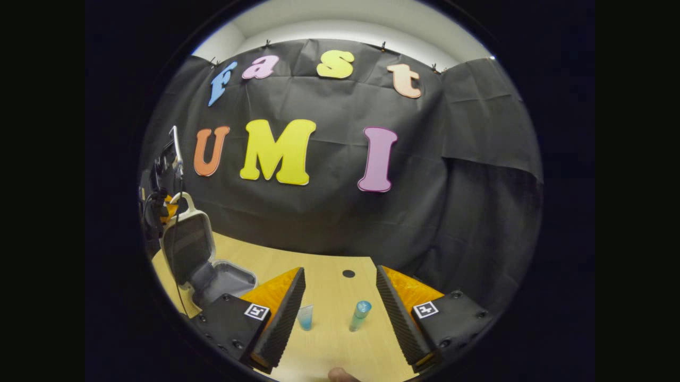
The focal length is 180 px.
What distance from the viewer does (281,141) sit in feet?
2.389

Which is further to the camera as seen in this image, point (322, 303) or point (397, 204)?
point (397, 204)

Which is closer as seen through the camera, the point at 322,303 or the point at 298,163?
the point at 322,303

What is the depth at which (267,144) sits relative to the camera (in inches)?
28.54

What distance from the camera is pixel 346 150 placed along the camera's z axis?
29.91 inches

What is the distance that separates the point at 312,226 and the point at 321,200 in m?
0.154

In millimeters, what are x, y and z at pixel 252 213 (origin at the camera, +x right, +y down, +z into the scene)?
(-432, 34, 813)

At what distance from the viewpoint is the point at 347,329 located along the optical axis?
41.9 centimetres

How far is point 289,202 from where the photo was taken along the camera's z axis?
80.7 cm

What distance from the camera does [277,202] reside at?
80.1 centimetres

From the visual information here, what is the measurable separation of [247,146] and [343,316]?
929 millimetres

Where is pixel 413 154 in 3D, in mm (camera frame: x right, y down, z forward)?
(391, -307, 804)

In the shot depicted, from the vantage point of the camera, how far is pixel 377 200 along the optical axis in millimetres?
843

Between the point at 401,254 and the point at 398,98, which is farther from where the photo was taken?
the point at 401,254

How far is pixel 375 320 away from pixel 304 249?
55.4cm

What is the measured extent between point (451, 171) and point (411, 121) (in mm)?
400

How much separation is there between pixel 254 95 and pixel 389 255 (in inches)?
49.32

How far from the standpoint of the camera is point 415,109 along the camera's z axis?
2.345 ft

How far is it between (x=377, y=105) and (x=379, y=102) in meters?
0.028

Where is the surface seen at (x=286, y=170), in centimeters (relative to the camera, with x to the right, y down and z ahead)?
(-23.8, -19.2, 76.7)

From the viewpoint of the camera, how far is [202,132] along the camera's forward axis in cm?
69.6
